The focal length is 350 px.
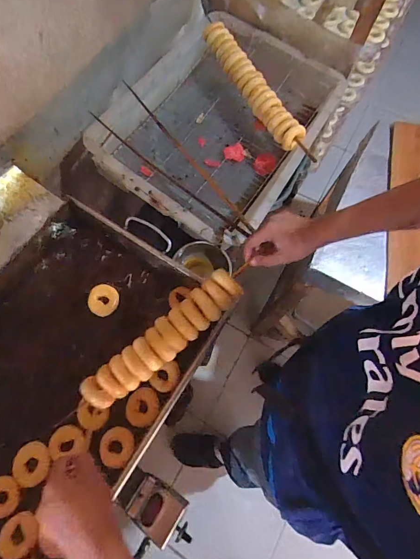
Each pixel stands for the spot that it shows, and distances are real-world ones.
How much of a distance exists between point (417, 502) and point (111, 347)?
0.758 meters

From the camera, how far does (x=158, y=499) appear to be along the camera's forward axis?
844 millimetres

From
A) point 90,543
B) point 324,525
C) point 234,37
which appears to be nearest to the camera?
point 90,543

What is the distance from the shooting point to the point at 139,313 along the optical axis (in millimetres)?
934

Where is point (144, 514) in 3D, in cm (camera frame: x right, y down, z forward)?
(-15.4, 51.8, 83.0)

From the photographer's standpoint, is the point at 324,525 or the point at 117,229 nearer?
the point at 324,525

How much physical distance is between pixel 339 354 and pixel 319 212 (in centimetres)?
112.7

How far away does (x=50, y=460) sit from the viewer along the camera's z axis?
0.682m

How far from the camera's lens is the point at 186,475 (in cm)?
142.4

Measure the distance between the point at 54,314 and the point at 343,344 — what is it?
655 mm

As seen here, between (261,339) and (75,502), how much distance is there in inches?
50.73

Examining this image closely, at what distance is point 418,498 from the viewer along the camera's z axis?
27.2 centimetres

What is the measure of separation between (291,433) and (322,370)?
0.107 meters

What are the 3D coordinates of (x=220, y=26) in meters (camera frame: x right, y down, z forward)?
(0.032, -0.786, 1.023)

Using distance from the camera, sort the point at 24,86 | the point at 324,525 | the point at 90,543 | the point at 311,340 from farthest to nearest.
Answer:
the point at 24,86 → the point at 311,340 → the point at 324,525 → the point at 90,543

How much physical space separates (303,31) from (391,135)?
1.540ft

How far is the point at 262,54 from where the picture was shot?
1.055 meters

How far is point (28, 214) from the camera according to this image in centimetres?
77.9

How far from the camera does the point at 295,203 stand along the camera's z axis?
78.30 inches

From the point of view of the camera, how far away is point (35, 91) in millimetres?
725

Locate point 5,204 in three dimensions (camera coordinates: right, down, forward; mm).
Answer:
(-484, -179, 763)

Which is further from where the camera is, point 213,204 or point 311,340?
point 213,204
